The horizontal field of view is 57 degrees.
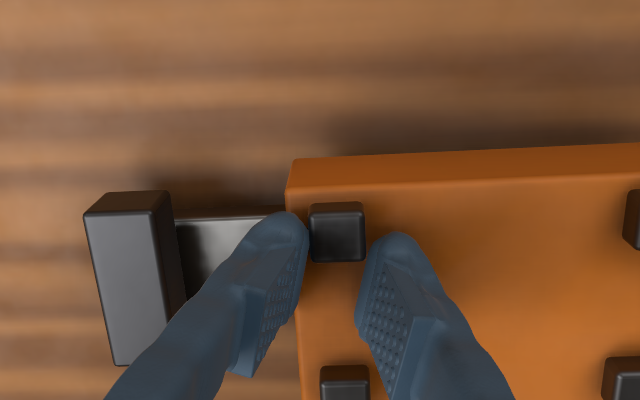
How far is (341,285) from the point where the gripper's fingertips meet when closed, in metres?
0.007

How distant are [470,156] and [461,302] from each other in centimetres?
4.7

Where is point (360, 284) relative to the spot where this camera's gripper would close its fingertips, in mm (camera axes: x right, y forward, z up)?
(9, 4, -5)

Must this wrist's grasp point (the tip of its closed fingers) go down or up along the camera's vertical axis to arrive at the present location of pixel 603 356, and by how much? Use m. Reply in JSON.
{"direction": "down", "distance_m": 0.028}

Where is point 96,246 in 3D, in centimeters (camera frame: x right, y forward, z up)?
(-7.3, 19.2, -1.5)

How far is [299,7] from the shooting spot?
7.76 inches

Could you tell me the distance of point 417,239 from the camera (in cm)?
17.3

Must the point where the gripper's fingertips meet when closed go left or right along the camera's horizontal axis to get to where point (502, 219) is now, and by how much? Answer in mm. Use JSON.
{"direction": "right", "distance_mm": 49}

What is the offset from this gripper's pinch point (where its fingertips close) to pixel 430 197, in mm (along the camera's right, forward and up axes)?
(28, -7, 22)

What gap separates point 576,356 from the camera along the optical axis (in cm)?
18.6

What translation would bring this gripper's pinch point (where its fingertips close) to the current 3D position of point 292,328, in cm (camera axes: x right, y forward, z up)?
(-1.5, 6.6, -3.2)

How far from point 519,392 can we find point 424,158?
83mm

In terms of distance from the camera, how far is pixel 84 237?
0.23 metres

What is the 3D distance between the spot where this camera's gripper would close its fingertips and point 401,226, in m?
0.03

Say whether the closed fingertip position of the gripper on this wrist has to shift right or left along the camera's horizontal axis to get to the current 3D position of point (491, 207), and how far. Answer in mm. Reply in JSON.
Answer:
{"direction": "right", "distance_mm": 46}

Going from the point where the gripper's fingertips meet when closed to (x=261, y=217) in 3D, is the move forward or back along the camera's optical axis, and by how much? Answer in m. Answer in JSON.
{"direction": "forward", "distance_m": 0.036}

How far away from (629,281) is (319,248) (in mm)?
95

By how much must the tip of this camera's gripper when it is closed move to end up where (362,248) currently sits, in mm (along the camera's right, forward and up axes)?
(8, -11, 8)

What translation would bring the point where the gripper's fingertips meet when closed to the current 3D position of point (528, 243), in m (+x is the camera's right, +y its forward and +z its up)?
(0.058, -0.003, 0.008)

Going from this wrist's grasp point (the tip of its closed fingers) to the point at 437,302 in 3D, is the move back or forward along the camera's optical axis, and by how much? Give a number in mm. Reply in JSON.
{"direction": "back", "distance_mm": 31}
